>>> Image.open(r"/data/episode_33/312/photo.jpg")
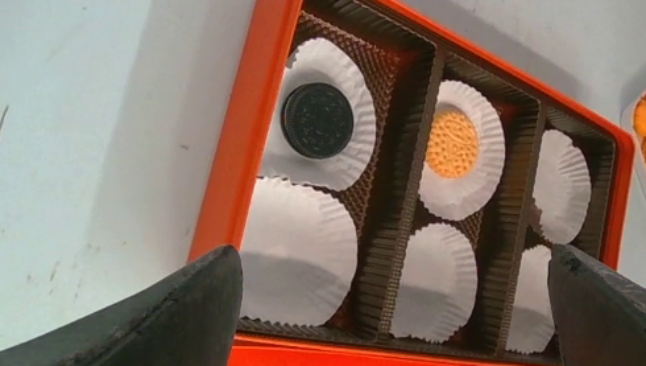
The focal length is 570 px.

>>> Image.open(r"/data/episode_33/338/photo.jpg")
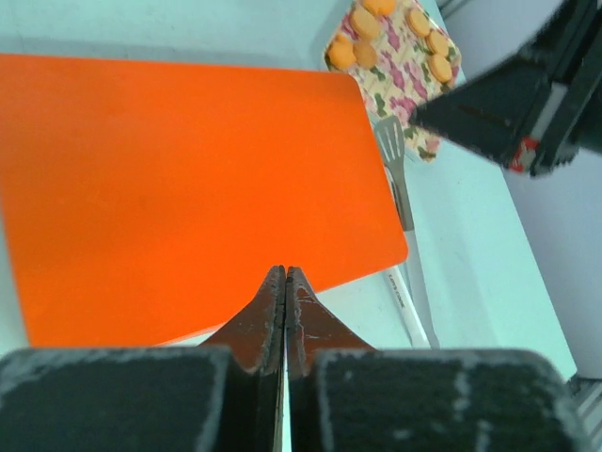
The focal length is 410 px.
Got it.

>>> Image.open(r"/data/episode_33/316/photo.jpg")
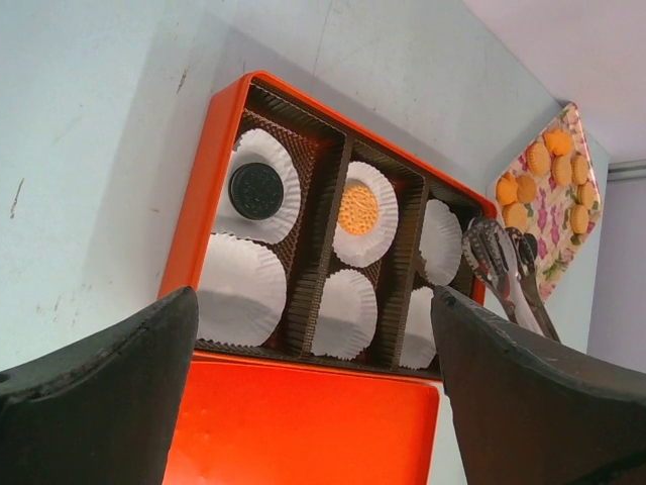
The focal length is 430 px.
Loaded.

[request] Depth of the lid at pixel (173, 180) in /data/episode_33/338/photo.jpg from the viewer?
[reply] about 286 mm
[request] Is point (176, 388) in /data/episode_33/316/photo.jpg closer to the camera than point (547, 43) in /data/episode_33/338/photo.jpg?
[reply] yes
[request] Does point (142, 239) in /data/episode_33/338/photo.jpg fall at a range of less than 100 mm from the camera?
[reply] no
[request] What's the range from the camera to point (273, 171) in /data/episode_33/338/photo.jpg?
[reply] about 335 mm
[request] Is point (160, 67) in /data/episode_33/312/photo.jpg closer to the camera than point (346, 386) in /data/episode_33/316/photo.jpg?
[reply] yes
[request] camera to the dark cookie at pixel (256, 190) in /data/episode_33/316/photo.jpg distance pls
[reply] about 347 mm
